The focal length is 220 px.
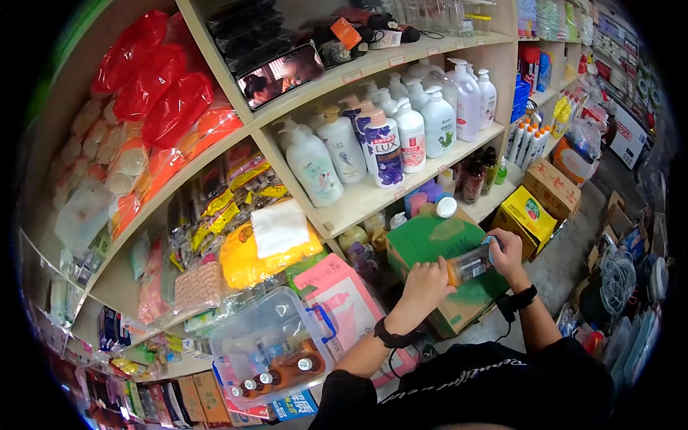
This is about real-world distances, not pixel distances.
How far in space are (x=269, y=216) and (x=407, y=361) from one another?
503 millimetres

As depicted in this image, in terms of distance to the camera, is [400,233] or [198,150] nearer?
[198,150]

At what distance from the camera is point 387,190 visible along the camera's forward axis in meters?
0.632

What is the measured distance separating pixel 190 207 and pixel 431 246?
745 mm

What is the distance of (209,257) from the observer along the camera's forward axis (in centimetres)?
66.4

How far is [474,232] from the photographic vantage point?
505 mm

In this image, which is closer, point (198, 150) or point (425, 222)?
point (198, 150)

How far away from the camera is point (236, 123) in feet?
1.004

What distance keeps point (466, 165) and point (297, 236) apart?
30.61 inches

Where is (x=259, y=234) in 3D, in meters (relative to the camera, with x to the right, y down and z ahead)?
(-0.236, 0.076, 0.556)

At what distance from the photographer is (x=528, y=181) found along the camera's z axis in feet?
2.650

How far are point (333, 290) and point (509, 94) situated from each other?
91.9 cm

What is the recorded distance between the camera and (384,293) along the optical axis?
75.6 cm

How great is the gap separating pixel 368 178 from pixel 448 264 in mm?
362

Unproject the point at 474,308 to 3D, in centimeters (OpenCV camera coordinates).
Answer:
(28.2, 22.7, 39.4)

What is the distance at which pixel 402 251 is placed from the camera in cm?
52.0

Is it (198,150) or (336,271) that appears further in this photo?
(336,271)

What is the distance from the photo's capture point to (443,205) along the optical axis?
21.11 inches

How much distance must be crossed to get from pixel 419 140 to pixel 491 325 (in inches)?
55.58

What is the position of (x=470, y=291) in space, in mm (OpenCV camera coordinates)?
(289, 199, 435)

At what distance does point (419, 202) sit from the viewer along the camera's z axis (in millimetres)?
775
